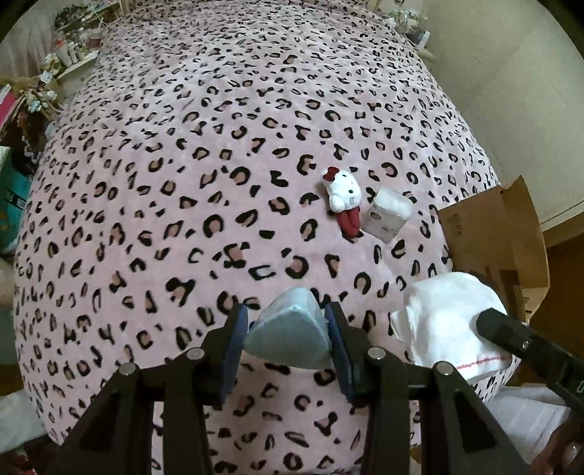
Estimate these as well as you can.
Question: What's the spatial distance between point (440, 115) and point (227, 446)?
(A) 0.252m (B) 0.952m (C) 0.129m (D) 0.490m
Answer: (B) 0.952m

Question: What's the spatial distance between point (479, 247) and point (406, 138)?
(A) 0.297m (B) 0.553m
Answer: (A) 0.297m

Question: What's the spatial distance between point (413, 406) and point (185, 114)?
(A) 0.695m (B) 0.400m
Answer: (A) 0.695m

